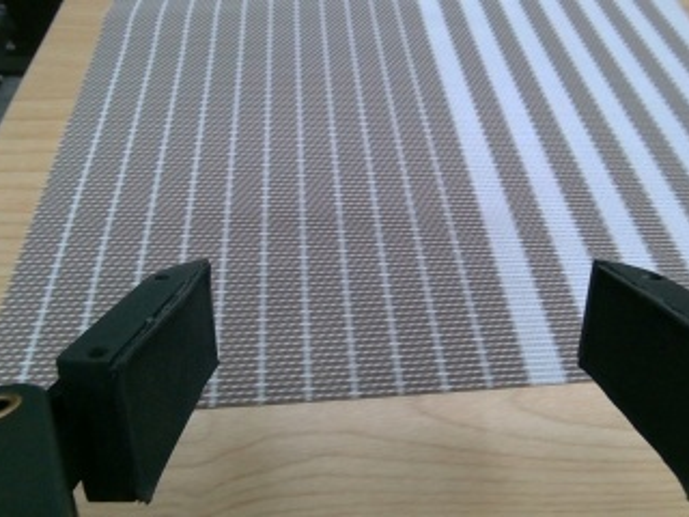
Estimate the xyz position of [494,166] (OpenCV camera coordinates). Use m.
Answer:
(0.059, -0.036, 0.182)

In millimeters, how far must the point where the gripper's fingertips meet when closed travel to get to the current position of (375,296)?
37

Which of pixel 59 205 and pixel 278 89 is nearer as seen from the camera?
pixel 59 205

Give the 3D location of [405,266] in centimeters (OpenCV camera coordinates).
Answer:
(2.1, 0.3, 15.6)

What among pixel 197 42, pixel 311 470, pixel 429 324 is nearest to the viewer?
pixel 311 470

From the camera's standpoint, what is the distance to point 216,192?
0.170m

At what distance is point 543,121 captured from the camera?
197 mm

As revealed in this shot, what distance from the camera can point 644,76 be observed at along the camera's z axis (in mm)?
217

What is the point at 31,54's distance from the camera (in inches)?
45.03

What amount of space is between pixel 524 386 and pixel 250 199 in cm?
11.0

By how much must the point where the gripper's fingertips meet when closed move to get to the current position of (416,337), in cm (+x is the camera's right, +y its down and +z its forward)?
(0.9, 1.7, 3.0)

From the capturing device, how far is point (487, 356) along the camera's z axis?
140 mm

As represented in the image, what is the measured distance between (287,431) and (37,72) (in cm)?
18.6

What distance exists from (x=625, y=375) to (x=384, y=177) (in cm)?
11.2

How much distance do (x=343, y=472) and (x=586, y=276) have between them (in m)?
0.103

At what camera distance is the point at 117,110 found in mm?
190

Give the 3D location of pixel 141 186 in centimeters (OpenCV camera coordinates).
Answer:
(-7.3, -2.6, 17.0)

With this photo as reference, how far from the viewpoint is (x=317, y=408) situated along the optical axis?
13.0 cm

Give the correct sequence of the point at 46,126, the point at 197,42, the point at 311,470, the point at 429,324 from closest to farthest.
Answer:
the point at 311,470, the point at 429,324, the point at 46,126, the point at 197,42

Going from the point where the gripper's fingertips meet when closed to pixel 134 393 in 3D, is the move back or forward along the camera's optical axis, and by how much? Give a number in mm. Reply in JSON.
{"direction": "back", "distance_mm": 46}

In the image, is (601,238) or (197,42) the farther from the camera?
(197,42)

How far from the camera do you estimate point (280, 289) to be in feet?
0.492

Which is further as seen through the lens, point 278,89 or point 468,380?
point 278,89

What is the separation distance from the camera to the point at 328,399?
0.433ft

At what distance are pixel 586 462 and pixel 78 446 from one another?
0.403 feet

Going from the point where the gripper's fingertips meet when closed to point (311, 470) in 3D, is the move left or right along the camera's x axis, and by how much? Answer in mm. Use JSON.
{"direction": "left", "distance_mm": 21}

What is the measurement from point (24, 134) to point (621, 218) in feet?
0.748
